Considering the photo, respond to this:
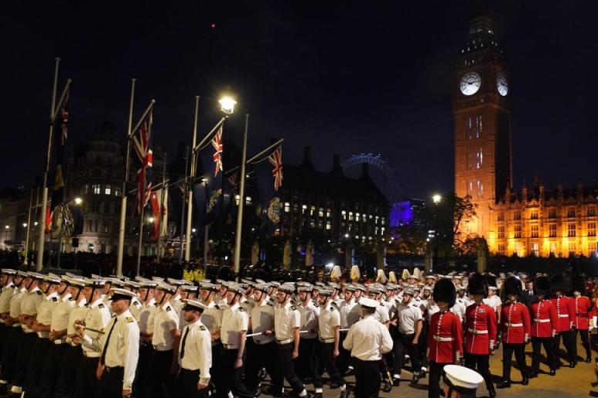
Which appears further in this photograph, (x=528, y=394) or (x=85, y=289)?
(x=528, y=394)

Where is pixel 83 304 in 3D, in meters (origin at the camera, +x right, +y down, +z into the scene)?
(-3.76, 1.84, 8.88)

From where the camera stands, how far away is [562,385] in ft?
40.9

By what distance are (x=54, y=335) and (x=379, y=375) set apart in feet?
18.7

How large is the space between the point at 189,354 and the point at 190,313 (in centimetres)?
63

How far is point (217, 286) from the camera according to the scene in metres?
11.5

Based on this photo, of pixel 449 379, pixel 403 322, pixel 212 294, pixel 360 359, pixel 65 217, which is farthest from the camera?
pixel 65 217

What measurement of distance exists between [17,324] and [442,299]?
8.67 m

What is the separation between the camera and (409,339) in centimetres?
1328

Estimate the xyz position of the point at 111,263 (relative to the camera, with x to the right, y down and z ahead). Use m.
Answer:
(-11.16, 3.84, 30.32)

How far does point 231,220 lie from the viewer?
21977mm

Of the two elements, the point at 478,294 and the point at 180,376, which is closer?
the point at 180,376

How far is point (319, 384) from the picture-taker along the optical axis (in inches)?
429

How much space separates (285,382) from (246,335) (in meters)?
2.72

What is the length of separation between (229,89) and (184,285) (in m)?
9.46

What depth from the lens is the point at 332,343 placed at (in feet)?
37.8

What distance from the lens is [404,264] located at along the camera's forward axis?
58146 millimetres

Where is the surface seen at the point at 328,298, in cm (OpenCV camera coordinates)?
(70, 238, 1206)

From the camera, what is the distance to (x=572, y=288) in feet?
57.1

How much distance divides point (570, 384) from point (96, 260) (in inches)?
877

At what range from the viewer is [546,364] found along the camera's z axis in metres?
15.3

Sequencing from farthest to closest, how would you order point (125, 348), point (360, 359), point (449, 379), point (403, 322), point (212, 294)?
1. point (403, 322)
2. point (212, 294)
3. point (360, 359)
4. point (125, 348)
5. point (449, 379)

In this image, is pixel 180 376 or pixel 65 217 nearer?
pixel 180 376
